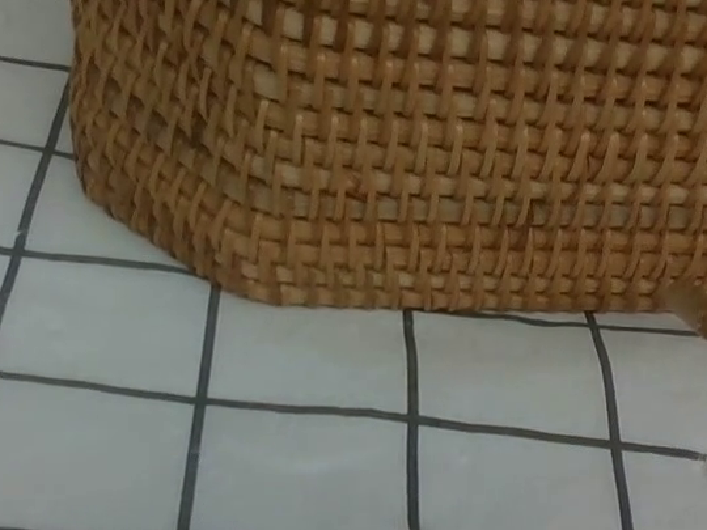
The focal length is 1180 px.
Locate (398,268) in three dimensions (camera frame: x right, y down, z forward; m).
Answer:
(0.011, 0.001, 0.285)

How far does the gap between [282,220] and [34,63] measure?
0.378 ft

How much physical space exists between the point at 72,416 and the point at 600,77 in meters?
0.135

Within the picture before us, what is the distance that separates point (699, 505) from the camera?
0.268 m

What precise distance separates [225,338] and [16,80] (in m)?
0.111

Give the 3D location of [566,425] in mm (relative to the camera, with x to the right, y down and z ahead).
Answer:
(50, 38, 279)

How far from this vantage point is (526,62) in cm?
25.0

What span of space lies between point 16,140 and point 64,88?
0.027 meters

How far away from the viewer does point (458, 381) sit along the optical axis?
0.930 feet

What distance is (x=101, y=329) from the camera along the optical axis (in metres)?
0.276

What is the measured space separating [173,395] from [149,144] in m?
0.059

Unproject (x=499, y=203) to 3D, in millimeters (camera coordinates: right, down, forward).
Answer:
(34, -14, 275)

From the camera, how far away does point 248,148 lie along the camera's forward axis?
0.851ft

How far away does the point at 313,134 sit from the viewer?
0.840 feet

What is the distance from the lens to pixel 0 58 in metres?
0.344

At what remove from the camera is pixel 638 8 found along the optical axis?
9.65 inches

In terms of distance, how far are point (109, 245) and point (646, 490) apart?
14.3 centimetres

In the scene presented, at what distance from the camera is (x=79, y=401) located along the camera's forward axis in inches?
10.20
